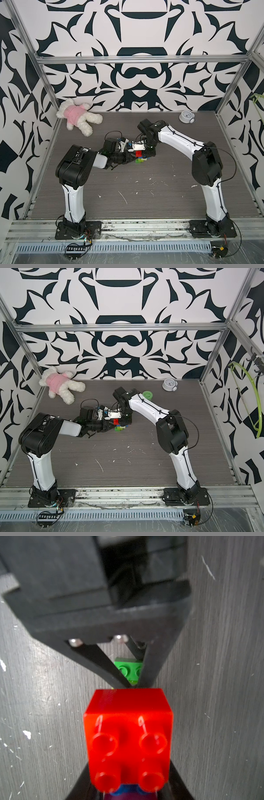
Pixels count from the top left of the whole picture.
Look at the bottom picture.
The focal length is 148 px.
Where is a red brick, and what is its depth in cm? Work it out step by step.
Pixel: (128, 732)
Edges: (85, 741), (171, 740)
Size in the image = sqrt((171 - 85)^2 + (741 - 740)^2) = 86 px
True size ≈ 3.3 cm
Depth = focal length * true size / size in the image = 148 * 3.3 / 86 = 5.7 cm
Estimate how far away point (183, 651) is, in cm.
15.1
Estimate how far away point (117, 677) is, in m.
0.096
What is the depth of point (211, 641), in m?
0.151
